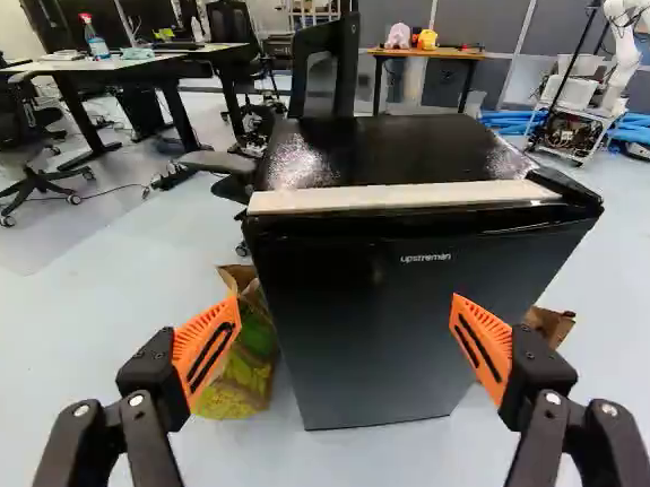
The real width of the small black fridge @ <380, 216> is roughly 17 inches.
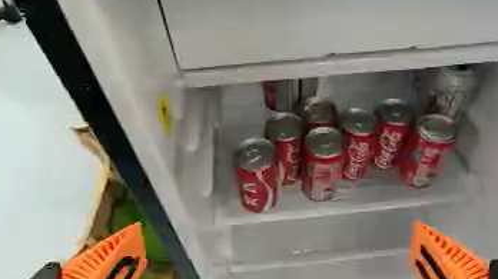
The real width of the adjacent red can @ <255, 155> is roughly 2 inches.
